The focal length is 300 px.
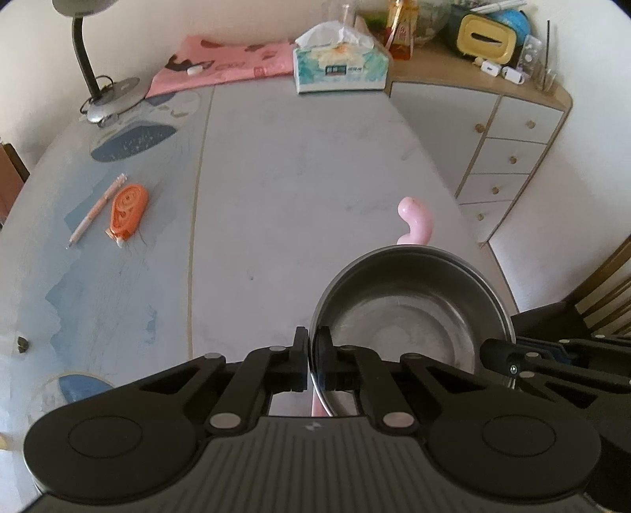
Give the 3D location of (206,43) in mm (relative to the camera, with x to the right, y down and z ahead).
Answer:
(-282, -582, 583)

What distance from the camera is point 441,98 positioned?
1.651 feet

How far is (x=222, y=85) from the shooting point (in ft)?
1.638

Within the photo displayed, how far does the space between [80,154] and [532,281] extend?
135.5cm

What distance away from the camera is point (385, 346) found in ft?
0.590

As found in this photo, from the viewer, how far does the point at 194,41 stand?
0.563 metres

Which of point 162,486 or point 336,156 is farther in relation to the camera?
point 336,156

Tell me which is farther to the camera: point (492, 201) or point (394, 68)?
point (492, 201)

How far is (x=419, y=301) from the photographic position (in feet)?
0.610

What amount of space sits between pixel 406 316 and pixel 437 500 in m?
0.156

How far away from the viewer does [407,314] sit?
0.609 feet

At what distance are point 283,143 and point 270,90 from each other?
0.180 metres

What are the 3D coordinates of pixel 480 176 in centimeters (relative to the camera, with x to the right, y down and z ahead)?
(49.1, -25.4, 73.4)

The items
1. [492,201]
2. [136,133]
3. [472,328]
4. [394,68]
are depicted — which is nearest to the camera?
[472,328]

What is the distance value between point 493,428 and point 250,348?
220 millimetres

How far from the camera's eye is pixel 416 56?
1.735 feet

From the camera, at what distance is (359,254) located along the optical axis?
291 millimetres

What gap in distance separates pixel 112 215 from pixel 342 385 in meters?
0.353

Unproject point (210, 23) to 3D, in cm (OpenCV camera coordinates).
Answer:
(-26.8, -62.5, 54.6)

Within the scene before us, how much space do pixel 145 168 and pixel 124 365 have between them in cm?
28.4

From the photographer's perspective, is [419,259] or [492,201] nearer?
[419,259]

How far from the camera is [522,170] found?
72.8 centimetres

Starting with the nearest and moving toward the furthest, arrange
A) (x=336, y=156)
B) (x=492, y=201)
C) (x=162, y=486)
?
(x=162, y=486), (x=336, y=156), (x=492, y=201)
